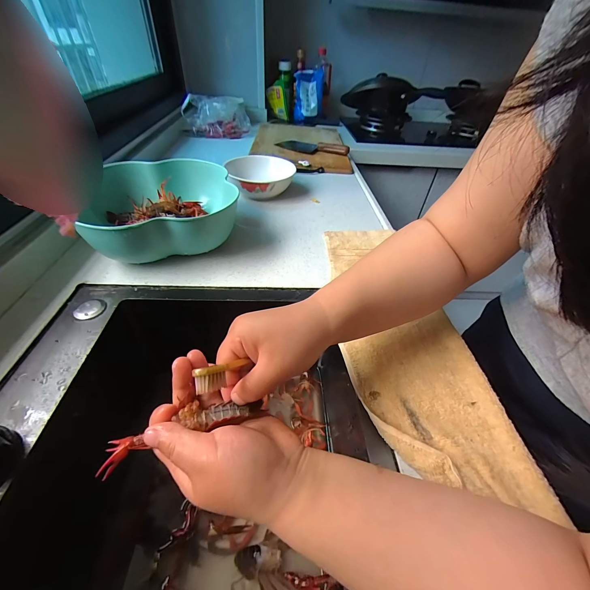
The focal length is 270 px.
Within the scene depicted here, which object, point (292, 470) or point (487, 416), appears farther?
point (487, 416)

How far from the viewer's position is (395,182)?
1061 mm

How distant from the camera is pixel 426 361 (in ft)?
1.071

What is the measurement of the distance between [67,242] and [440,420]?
58.9 cm

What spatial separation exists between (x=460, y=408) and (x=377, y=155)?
3.085ft

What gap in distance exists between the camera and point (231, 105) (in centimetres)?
97.1

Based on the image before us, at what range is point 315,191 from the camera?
2.237 ft

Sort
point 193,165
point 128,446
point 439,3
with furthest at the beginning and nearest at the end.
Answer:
point 439,3
point 193,165
point 128,446

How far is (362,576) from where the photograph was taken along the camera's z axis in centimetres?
16.0

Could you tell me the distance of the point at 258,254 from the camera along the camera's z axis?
472 mm

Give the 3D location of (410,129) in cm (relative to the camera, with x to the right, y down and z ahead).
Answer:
(51.5, -73.7, 121.6)

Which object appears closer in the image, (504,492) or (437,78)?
(504,492)

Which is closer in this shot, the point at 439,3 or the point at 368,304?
the point at 368,304

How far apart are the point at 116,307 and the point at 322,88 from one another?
4.135ft

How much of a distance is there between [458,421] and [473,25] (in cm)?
171.4

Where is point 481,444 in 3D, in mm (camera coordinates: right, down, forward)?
(178, 142, 260)

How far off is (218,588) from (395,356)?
334 mm

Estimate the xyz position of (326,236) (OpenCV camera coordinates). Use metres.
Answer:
(0.060, -0.111, 0.518)

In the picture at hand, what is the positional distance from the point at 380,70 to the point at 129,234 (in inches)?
54.86

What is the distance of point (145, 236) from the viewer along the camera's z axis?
0.365 m

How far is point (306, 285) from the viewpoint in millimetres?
419

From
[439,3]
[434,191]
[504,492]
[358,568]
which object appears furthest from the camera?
[439,3]

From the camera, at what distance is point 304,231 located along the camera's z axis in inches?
20.97
